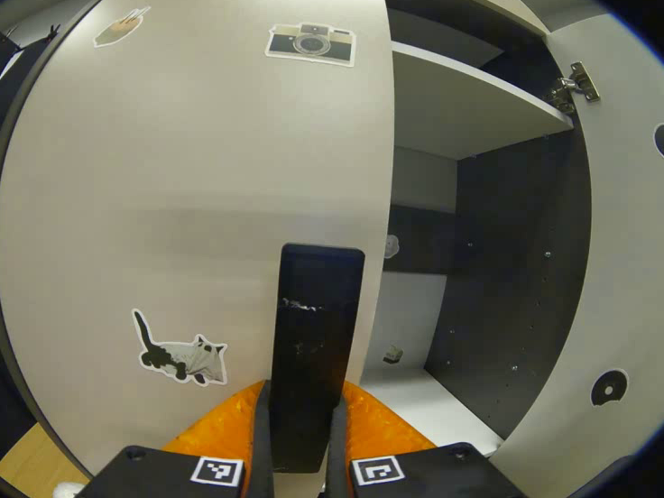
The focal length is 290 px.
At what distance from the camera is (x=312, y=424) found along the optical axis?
10.7 cm

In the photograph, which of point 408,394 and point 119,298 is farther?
point 408,394

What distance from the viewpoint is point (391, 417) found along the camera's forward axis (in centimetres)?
9.8

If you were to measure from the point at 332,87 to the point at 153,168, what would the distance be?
102 mm

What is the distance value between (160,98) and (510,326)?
0.44 meters

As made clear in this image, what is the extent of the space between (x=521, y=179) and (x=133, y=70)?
423 millimetres

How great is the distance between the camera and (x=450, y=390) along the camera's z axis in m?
0.41

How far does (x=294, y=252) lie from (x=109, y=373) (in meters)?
0.14

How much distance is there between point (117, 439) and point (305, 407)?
0.17 metres

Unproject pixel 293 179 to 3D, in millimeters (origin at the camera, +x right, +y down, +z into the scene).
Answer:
(-17, -36, 129)

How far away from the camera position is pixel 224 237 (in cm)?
12.6

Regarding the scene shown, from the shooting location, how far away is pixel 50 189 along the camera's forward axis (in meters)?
0.10

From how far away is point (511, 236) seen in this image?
1.110ft

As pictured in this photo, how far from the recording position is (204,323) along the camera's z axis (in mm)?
127

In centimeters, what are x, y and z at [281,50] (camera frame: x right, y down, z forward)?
(-2.3, -12.4, 12.2)

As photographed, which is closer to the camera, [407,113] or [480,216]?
[407,113]

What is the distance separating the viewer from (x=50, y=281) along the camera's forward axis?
107 mm

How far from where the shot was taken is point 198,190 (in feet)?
0.40

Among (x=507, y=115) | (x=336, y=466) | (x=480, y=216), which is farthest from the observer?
(x=480, y=216)

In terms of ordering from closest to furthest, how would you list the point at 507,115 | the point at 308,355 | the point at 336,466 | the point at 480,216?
the point at 336,466 → the point at 308,355 → the point at 507,115 → the point at 480,216

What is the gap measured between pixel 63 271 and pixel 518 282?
44.8cm

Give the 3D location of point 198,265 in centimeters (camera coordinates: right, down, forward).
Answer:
(-6.2, 0.9, 12.5)

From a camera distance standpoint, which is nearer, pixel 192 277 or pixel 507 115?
pixel 192 277
